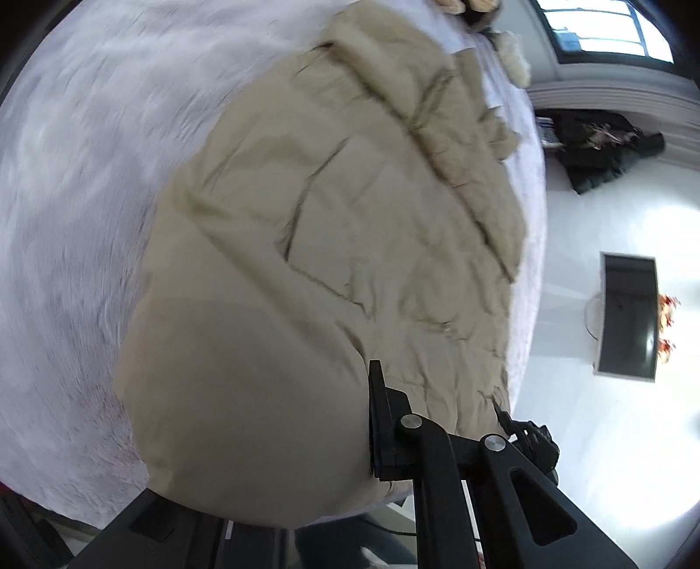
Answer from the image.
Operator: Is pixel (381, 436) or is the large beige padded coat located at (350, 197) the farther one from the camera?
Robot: the large beige padded coat located at (350, 197)
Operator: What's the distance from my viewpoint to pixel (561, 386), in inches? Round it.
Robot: approx. 44 inches
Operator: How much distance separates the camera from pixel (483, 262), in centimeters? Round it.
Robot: approx. 34 centimeters
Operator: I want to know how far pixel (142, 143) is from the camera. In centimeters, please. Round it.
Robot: approx. 10 centimeters
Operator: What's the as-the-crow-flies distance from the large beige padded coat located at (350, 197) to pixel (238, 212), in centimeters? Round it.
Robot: approx. 8 centimeters
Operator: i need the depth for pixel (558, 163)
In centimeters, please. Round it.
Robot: approx. 144 centimeters
